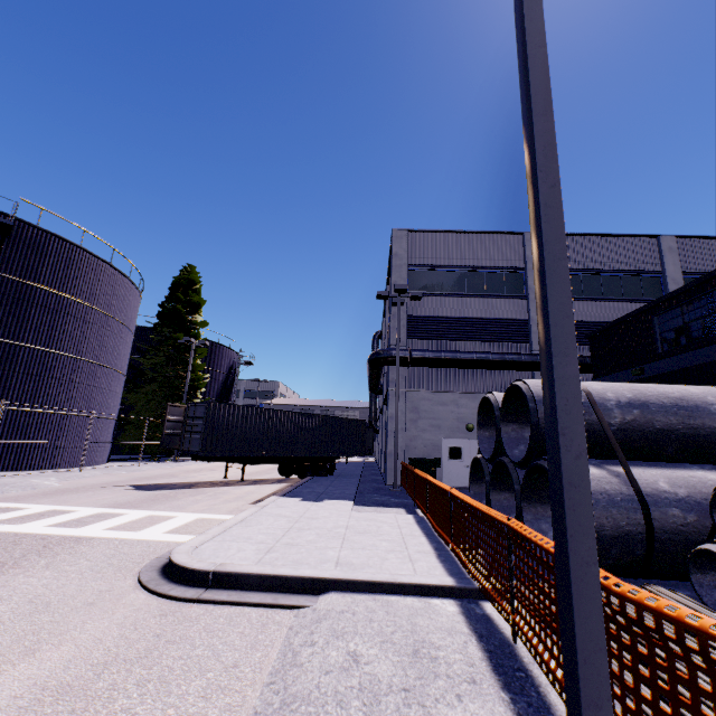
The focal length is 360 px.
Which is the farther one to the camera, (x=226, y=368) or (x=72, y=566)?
(x=226, y=368)

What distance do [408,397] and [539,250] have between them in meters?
17.6

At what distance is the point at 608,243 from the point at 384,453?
1999 centimetres

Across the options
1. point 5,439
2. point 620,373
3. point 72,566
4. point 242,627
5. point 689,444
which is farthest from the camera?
point 5,439

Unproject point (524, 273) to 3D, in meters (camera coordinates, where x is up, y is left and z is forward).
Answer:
(5.09, -10.01, 21.56)

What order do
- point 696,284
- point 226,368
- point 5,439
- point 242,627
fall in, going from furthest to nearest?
point 226,368 → point 5,439 → point 696,284 → point 242,627

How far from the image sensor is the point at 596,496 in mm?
6133

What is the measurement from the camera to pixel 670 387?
798 cm

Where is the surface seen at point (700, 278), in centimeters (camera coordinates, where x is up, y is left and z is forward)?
(257, -1103, 1152)

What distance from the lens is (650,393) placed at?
7742mm

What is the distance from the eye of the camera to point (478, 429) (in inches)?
445

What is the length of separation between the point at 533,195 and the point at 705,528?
263 inches

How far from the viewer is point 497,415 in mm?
9641

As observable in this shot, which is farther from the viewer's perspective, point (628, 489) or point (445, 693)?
point (628, 489)

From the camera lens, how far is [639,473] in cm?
648

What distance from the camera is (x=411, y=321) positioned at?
827 inches

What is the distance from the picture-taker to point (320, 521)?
29.0 ft

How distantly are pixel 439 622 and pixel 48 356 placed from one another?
2261 centimetres

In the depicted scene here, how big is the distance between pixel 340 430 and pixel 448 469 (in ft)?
22.7

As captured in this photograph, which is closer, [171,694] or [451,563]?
[171,694]

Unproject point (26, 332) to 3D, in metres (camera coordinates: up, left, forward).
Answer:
(1.25, 16.52, 17.83)

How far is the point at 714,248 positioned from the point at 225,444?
2998cm

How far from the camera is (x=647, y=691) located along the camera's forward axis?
10.2 feet
